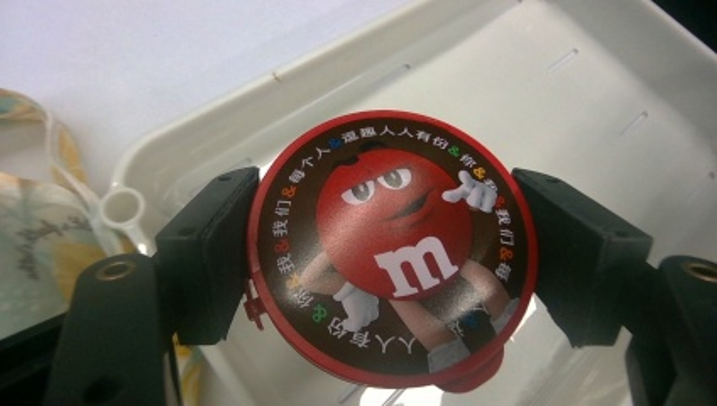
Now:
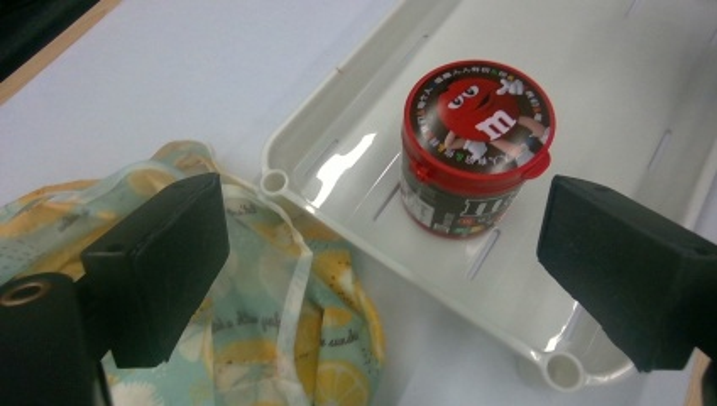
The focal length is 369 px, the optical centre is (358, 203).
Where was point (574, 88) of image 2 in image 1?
hidden
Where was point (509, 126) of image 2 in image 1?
[441, 276]
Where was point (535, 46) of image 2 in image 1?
[519, 129]
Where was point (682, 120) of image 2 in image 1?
hidden
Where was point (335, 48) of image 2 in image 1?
[297, 36]
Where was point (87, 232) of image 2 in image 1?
out of view
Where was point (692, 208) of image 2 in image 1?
out of view
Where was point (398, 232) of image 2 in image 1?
hidden
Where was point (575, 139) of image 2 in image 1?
hidden
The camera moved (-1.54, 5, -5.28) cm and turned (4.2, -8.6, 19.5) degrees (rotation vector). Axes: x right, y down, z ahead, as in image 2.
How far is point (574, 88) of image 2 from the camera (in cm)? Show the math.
In image 1: hidden, so can't triangulate
Estimated depth: about 25.5 cm
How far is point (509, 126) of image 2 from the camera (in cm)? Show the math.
In image 1: (441, 276)
Lens distortion: small
Without the rotation = (441, 276) rotated by (-4.2, 8.6, -19.5) degrees = (529, 265)
Parallax in y = 265 - 126 = 139 px
Pixels from centre = 265 - 203 = 62 px
Depth = (focal length * move down - pixels from centre * move ahead) / parallax = (369 * 5 - 62 * (-5.28)) / 139 = (1845 - (-327.36)) / 139 = 2172.36 / 139 = 15.6 cm
